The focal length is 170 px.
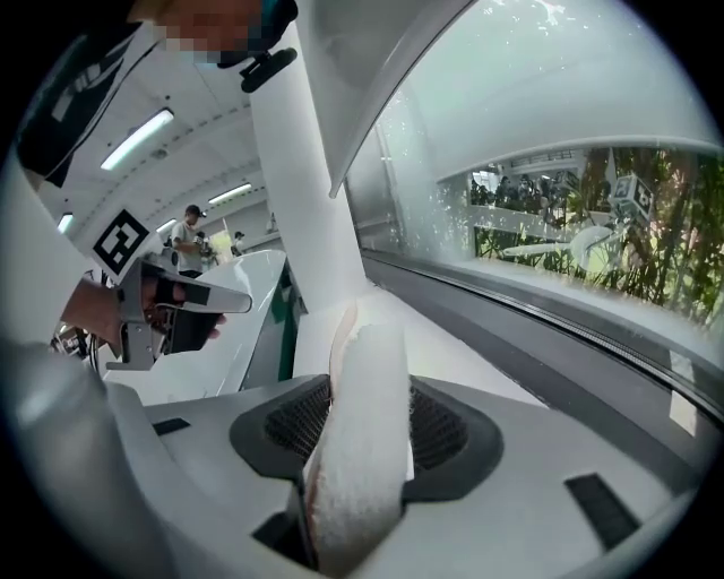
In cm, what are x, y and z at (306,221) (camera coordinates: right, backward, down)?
(-16.7, -45.1, -19.8)

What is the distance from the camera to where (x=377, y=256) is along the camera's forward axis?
2.796ft

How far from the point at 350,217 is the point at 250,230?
5.877 metres

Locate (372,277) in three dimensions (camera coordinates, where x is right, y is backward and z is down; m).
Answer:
(0.030, -0.637, -0.049)

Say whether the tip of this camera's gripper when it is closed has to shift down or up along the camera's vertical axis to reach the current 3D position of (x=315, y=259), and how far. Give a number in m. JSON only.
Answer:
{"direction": "up", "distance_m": 0.145}

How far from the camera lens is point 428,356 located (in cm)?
25.0

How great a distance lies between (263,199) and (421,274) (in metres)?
6.042

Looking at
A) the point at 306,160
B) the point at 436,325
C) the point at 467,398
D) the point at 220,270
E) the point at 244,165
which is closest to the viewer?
the point at 467,398

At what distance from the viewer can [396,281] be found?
0.462 meters

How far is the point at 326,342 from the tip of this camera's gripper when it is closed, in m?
0.267

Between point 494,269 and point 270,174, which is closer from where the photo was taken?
point 270,174

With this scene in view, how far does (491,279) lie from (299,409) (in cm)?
39.5

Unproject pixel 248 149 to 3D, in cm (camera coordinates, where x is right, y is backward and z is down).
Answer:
(-243.5, -255.2, -295.1)

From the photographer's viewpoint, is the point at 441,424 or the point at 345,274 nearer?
the point at 441,424

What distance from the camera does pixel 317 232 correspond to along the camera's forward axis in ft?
1.540

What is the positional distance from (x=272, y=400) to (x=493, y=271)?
0.619 meters

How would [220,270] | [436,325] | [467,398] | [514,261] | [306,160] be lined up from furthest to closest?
[220,270] → [514,261] → [306,160] → [436,325] → [467,398]

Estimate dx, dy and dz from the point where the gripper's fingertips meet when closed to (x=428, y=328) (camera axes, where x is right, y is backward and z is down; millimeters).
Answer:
(129, -208, 20)

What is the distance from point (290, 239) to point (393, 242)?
53.9cm

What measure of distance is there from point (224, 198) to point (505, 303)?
19.924 ft

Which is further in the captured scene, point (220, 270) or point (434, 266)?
point (220, 270)

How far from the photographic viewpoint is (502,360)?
176 mm

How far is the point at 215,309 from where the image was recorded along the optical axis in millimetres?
150

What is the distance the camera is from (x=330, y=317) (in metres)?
0.464

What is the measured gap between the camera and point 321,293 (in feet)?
1.720

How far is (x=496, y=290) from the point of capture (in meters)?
0.273

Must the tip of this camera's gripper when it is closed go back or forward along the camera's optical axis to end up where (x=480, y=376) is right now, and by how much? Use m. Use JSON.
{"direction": "forward", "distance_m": 0.081}
